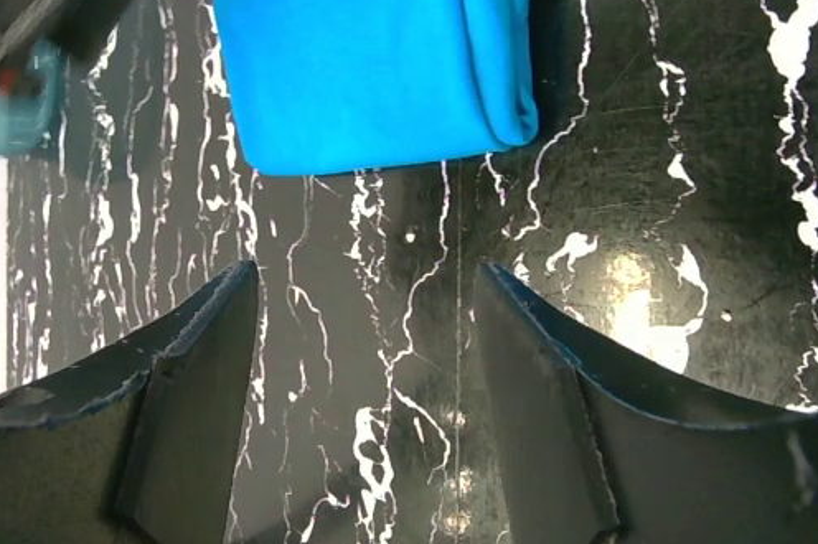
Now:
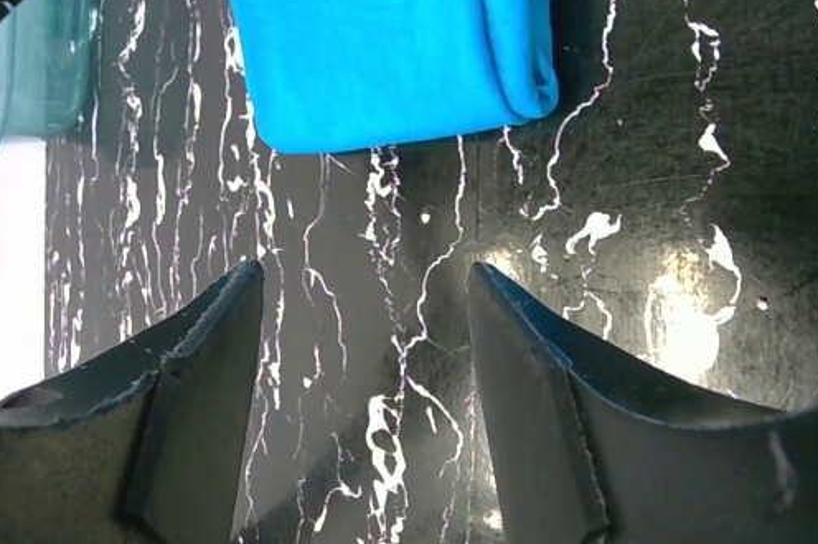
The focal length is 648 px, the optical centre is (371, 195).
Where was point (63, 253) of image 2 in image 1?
[28, 271]
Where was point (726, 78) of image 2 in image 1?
[691, 112]
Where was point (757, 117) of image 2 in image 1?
[720, 148]
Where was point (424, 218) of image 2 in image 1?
[409, 237]
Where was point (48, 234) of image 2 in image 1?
[11, 253]
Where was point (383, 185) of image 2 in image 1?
[367, 206]
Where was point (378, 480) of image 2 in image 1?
[366, 489]
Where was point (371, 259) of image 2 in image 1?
[357, 277]
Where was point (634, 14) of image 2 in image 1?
[607, 51]
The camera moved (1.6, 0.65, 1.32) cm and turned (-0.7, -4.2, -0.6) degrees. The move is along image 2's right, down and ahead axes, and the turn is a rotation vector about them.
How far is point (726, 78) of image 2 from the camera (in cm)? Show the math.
In image 1: (691, 112)
Lens distortion: small
With the camera's turn undone = (691, 112) rotated by (0.7, 4.2, 0.6) degrees = (754, 104)
Shift in x = 754 − 726 = 28 px
Pixels from centre = 754 − 371 = 383 px
Depth = (focal length × move right − pixels from centre × move ahead) / shift = (648 × 1.6 − 383 × 1.32) / 28 = (1036.8 − 505.56) / 28 = 531.24 / 28 = 19.0 cm
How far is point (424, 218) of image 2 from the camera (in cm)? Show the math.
In image 1: (409, 237)
Lens distortion: small
With the camera's turn undone = (409, 237) rotated by (0.7, 4.2, 0.6) degrees = (457, 230)
Shift in x = 457 − 424 = 33 px
Pixels from centre = 457 − 371 = 86 px
Depth = (focal length × move right − pixels from centre × move ahead) / shift = (648 × 1.6 − 86 × 1.32) / 33 = (1036.8 − 113.52) / 33 = 923.28 / 33 = 28.0 cm
